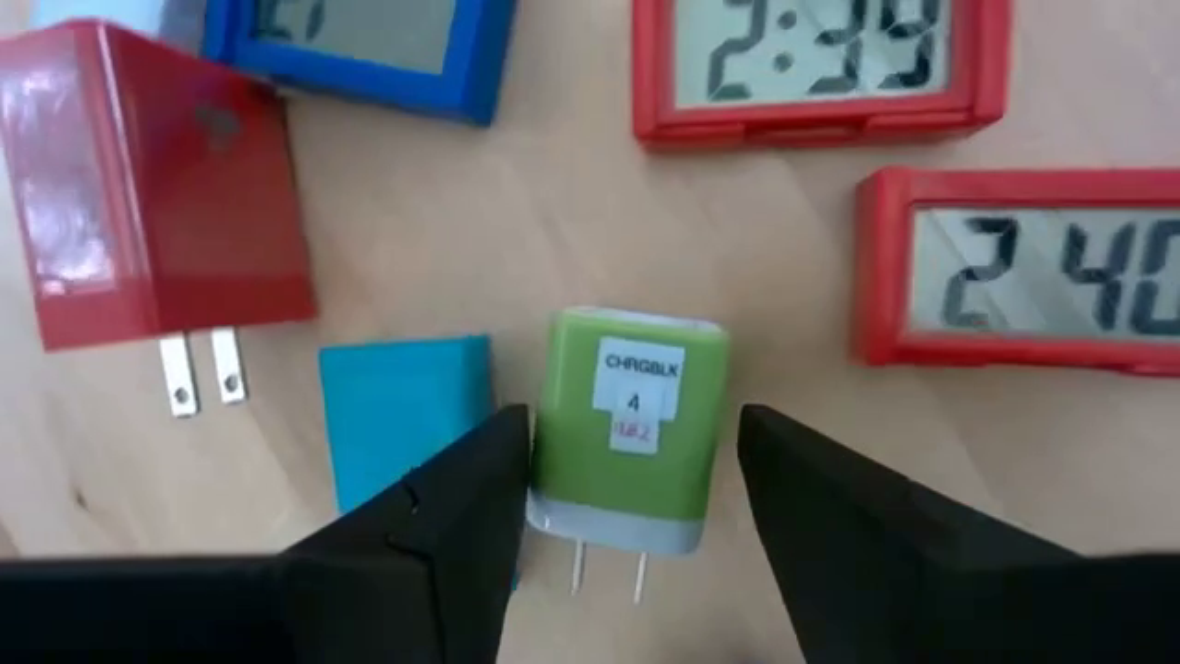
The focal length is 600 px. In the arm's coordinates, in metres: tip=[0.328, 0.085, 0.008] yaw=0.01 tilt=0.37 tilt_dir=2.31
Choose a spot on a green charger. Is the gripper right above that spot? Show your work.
Green charger: at (633, 399)
Going straight down, the gripper lands at: (645, 428)
Offset right in the picture ~ 0.001 m
Offset up in the picture ~ 0.008 m
Picture right, in the arm's axes = (cos(yaw), sin(yaw)) = (cos(0.01), sin(0.01)) = (1.000, 0.010)
Picture up, in the arm's axes = (-sin(yaw), cos(yaw)) = (-0.010, 1.000)
Move = offset right * picture right + offset up * picture up = 0.001 * (1.000, 0.010) + 0.008 * (-0.010, 1.000) = (0.001, 0.008) m
Target = tip + move = (0.328, 0.085) + (0.001, 0.008) = (0.329, 0.093) m
Distance to move = sqrt(0.001**2 + 0.008**2) = 0.008 m
Lined up (within 0.02 m)? 0.008 < 0.02, so yes
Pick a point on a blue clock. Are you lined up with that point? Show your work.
Blue clock: at (408, 54)
Going straight down, the gripper lands at: (645, 428)
Offset right in the picture ~ -0.049 m
Offset up in the picture ~ 0.071 m
Picture right, in the arm's axes = (cos(yaw), sin(yaw)) = (cos(0.01), sin(0.01)) = (1.000, 0.010)
Picture up, in the arm's axes = (-sin(yaw), cos(yaw)) = (-0.010, 1.000)
Move = offset right * picture right + offset up * picture up = -0.049 * (1.000, 0.010) + 0.071 * (-0.010, 1.000) = (-0.050, 0.071) m
Target = tip + move = (0.328, 0.085) + (-0.050, 0.071) = (0.278, 0.156) m
Distance to move = sqrt((-0.050)**2 + 0.071**2) = 0.087 m
Lined up (within 0.02 m)? 0.087 >= 0.02, so no
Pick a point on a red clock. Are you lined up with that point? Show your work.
Red clock: at (764, 72)
Going straight down, the gripper lands at: (645, 428)
Offset right in the picture ~ 0.020 m
Offset up in the picture ~ 0.063 m
Picture right, in the arm's axes = (cos(yaw), sin(yaw)) = (cos(0.01), sin(0.01)) = (1.000, 0.010)
Picture up, in the arm's axes = (-sin(yaw), cos(yaw)) = (-0.010, 1.000)
Move = offset right * picture right + offset up * picture up = 0.020 * (1.000, 0.010) + 0.063 * (-0.010, 1.000) = (0.019, 0.063) m
Target = tip + move = (0.328, 0.085) + (0.019, 0.063) = (0.347, 0.148) m
Distance to move = sqrt(0.019**2 + 0.063**2) = 0.066 m
Lined up (within 0.02 m)? 0.066 >= 0.02, so no
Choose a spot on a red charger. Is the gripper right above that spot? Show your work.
Red charger: at (144, 131)
Going straight down, the gripper lands at: (645, 428)
Offset right in the picture ~ -0.081 m
Offset up in the picture ~ 0.051 m
Picture right, in the arm's axes = (cos(yaw), sin(yaw)) = (cos(0.01), sin(0.01)) = (1.000, 0.010)
Picture up, in the arm's axes = (-sin(yaw), cos(yaw)) = (-0.010, 1.000)
Move = offset right * picture right + offset up * picture up = -0.081 * (1.000, 0.010) + 0.051 * (-0.010, 1.000) = (-0.082, 0.050) m
Target = tip + move = (0.328, 0.085) + (-0.082, 0.050) = (0.246, 0.135) m
Distance to move = sqrt((-0.082)**2 + 0.050**2) = 0.096 m
Lined up (within 0.02 m)? 0.096 >= 0.02, so no
